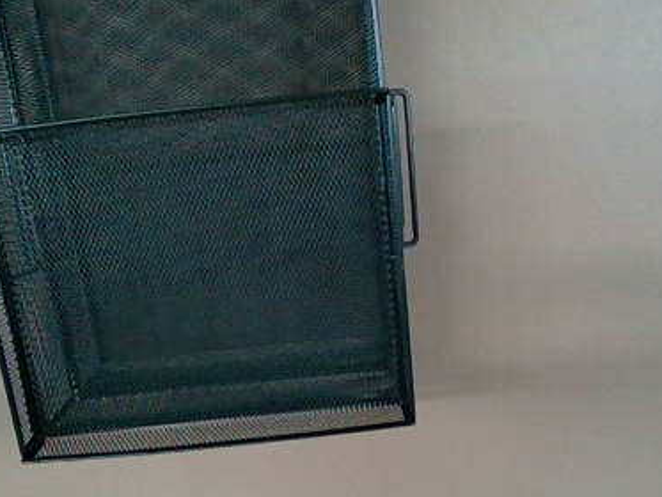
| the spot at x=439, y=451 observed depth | 580 mm |
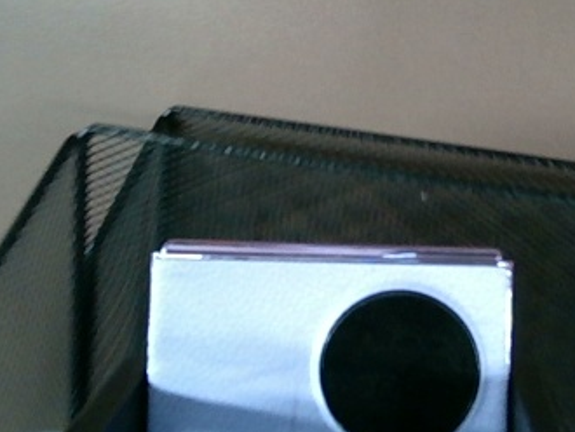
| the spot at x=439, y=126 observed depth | 278 mm |
